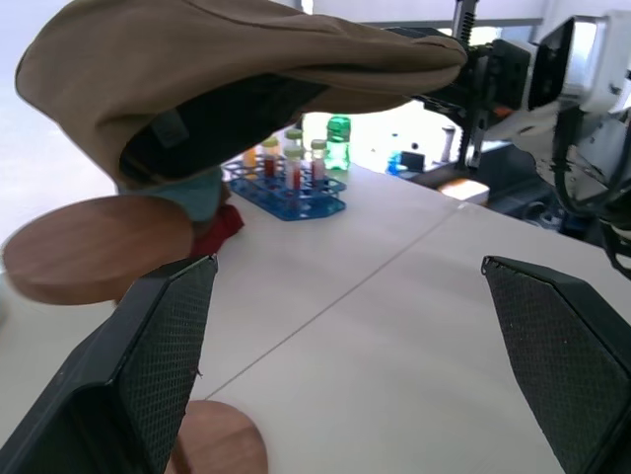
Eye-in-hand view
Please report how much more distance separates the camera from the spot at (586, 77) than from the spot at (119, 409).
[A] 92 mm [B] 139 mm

B

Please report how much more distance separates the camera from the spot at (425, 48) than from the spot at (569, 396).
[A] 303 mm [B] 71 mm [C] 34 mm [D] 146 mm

D

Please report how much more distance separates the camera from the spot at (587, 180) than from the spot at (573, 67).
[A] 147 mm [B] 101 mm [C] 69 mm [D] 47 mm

B

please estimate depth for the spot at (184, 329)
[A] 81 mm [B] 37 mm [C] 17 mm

A

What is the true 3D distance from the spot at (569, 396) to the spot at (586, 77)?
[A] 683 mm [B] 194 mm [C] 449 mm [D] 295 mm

B

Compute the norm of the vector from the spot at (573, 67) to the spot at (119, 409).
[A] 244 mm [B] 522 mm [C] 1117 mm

A

